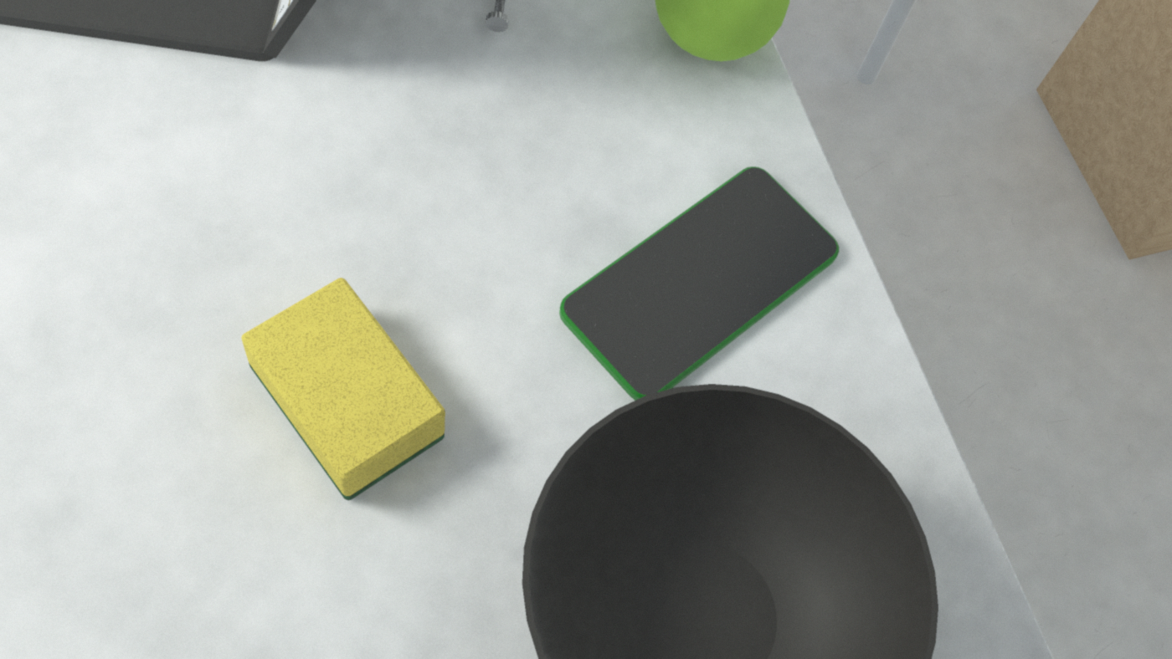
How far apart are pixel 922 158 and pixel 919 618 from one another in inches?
51.54

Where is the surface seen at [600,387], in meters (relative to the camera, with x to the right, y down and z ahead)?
(0.008, 0.031, 0.687)

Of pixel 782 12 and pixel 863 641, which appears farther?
pixel 782 12

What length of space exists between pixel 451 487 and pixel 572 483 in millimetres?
78

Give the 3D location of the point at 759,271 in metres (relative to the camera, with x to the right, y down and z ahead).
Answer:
(0.098, -0.033, 0.720)

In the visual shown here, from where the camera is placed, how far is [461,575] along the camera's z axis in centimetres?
63.4

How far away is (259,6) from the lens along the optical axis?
75.8 centimetres

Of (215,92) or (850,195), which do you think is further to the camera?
(850,195)

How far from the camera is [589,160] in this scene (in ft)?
2.462

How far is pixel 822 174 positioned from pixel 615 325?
170mm

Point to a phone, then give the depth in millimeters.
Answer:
[698, 283], 713 millimeters

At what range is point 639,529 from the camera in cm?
64.6

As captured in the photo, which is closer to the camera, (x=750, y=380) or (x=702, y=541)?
(x=702, y=541)

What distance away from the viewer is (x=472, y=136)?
2.456 feet

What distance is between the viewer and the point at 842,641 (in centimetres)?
61.9

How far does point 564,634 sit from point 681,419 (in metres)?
0.118

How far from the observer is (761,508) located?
2.135 feet

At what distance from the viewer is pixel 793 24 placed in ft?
6.157
